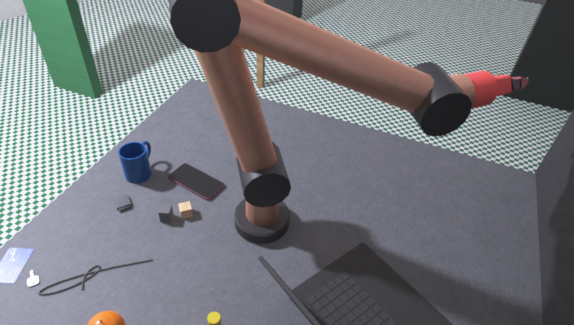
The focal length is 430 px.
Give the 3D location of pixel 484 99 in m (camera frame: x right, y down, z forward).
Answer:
(0.389, -0.124, 0.836)

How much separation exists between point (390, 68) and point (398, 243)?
45.0cm

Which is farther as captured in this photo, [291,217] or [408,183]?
[408,183]

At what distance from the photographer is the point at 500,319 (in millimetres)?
877

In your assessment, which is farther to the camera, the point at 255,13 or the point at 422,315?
the point at 422,315

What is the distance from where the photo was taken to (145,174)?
3.612 ft

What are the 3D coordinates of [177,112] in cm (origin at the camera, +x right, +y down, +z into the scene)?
(-34.8, -15.9, 134.4)

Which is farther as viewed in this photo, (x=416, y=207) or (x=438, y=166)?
(x=438, y=166)

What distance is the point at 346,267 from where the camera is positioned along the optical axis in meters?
0.936

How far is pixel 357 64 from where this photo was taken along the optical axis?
0.716m

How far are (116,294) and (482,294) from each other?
30.47 inches

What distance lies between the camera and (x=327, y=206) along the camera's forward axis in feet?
3.547

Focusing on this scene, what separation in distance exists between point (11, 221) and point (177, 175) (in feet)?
4.193

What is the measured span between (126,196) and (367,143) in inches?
27.22

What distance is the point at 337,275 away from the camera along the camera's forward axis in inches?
36.24

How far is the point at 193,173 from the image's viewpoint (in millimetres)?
1133

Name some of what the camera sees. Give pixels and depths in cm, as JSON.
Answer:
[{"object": "mug", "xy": [137, 165], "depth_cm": 106.9}, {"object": "block", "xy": [166, 213], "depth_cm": 99.5}, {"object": "key", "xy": [32, 279], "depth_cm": 88.5}, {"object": "phone", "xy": [196, 181], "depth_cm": 111.1}]

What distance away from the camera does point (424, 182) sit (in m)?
1.165
